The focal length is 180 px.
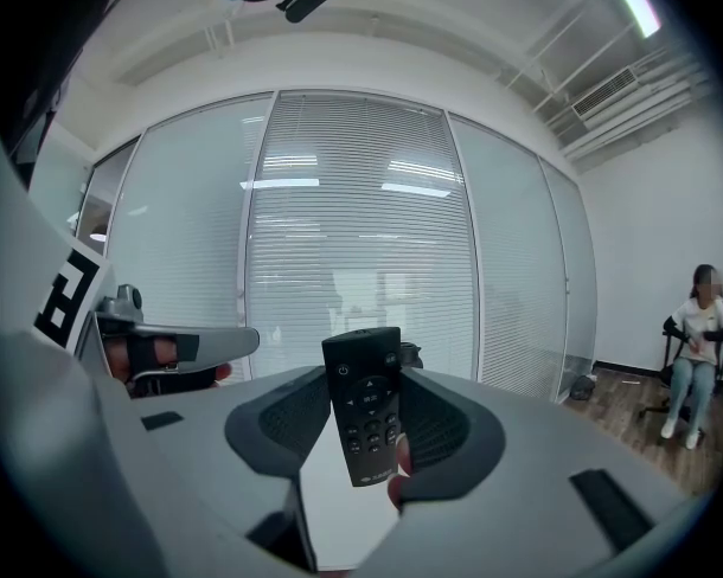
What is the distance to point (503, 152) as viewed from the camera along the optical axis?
871 mm

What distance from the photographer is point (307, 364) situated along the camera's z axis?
2.273 ft

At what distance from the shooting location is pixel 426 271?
30.18 inches

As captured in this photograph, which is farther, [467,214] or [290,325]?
[467,214]

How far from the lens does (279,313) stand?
68.4 centimetres

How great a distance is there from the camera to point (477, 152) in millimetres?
834

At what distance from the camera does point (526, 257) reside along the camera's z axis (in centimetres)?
84.6

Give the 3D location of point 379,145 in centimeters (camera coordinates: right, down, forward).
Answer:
(9.0, -73.9, 75.9)

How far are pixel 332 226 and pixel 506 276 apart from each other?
946 millimetres

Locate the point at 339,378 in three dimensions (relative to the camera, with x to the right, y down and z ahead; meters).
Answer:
(-0.013, 0.054, 0.102)

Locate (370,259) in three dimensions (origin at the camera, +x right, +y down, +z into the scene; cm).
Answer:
(3.7, -12.1, 73.7)

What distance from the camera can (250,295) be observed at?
66.7 cm

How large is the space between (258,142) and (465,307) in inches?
51.42

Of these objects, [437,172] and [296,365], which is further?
[437,172]

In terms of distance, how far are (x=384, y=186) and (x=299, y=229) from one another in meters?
0.435

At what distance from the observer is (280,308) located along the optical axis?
0.685 meters

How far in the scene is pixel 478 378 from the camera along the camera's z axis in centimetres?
75.6

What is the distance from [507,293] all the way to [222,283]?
1390mm

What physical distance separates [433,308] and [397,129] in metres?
0.986

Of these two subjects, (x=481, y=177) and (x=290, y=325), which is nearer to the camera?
(x=290, y=325)

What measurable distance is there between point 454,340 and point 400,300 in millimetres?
343
